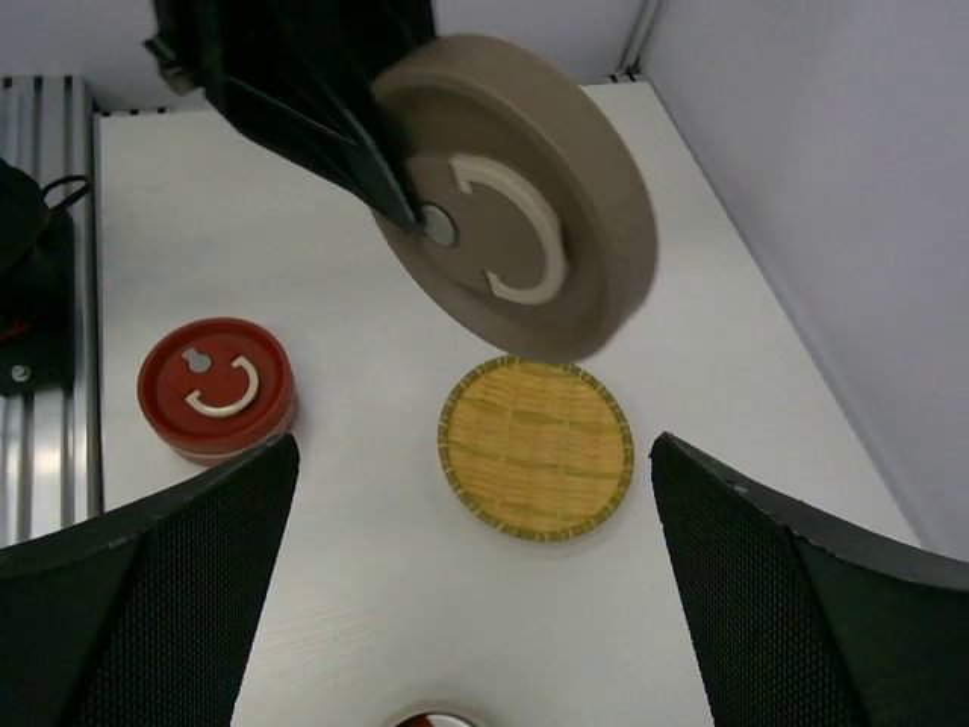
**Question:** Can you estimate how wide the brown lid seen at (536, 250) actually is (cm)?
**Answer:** About 10.3 centimetres across.

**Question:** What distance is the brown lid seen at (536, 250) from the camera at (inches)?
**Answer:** It's about 7.3 inches away.

